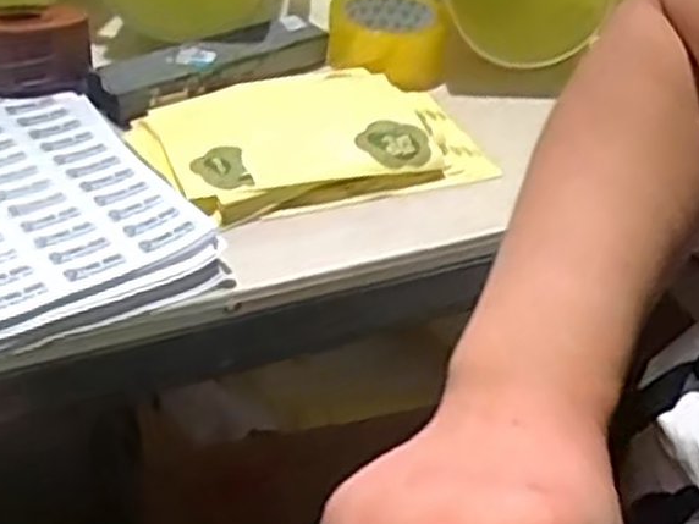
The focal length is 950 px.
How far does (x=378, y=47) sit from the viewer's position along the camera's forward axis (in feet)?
2.60

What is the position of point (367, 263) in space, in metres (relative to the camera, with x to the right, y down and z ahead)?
(0.011, 0.001, 0.609)

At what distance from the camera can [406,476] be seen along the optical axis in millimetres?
281

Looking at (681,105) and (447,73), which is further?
(447,73)

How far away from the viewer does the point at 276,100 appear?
747 mm

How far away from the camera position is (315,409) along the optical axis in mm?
945

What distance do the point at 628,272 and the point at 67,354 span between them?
0.33 meters

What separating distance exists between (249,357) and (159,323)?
0.08 m

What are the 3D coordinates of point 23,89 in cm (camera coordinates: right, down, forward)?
(-24.0, -12.7, 70.4)

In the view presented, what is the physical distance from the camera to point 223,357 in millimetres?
606

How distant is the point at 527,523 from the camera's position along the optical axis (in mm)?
249

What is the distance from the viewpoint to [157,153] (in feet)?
2.25

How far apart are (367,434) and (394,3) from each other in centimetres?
38.2

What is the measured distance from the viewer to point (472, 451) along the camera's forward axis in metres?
0.29

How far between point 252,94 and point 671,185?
438mm

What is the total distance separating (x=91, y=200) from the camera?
0.61 metres

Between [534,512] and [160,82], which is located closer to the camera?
[534,512]

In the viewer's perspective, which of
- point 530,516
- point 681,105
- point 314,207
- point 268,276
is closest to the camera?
point 530,516

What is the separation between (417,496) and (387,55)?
57.7cm

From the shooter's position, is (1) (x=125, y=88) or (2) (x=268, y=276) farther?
(1) (x=125, y=88)

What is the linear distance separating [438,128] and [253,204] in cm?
18.8

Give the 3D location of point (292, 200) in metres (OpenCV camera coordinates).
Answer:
(-0.038, -0.041, 0.643)

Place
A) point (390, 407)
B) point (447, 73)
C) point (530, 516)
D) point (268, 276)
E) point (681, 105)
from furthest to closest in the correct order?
point (390, 407), point (447, 73), point (268, 276), point (681, 105), point (530, 516)
